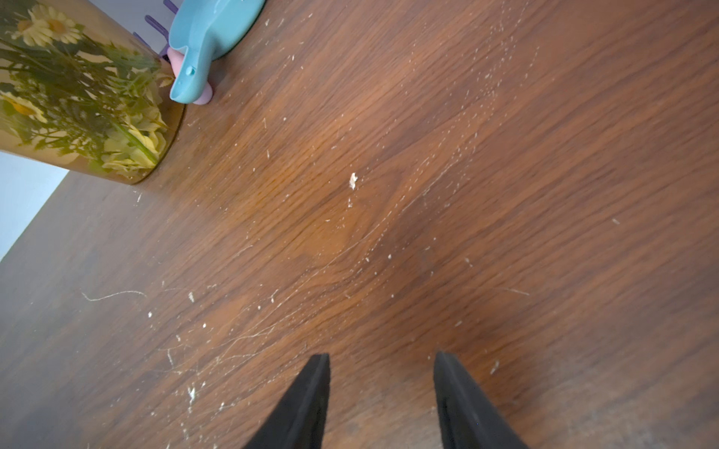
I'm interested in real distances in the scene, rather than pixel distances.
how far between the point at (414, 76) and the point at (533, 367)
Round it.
roughly 17 cm

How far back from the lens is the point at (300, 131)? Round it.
roughly 20 cm

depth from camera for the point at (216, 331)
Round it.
roughly 19 cm

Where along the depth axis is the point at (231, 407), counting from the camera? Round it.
roughly 17 cm

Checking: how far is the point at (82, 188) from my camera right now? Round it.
roughly 38 cm

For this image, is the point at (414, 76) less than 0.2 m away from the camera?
yep

